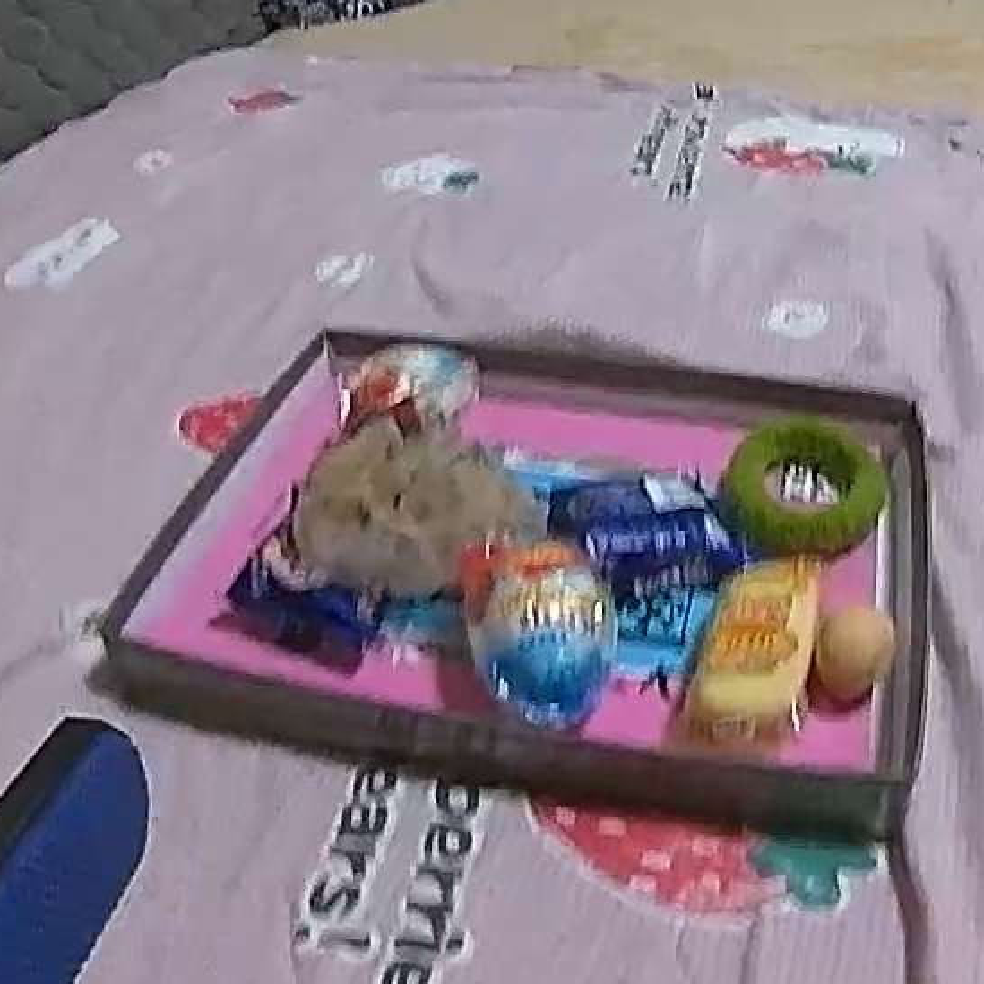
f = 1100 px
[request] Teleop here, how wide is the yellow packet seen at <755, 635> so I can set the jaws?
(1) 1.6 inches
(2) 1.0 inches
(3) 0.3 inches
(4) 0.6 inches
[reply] 1
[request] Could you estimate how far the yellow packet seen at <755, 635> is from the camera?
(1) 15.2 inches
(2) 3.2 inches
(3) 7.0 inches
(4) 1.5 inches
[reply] 1
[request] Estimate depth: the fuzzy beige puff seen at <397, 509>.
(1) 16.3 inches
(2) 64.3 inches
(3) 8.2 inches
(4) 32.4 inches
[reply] 1
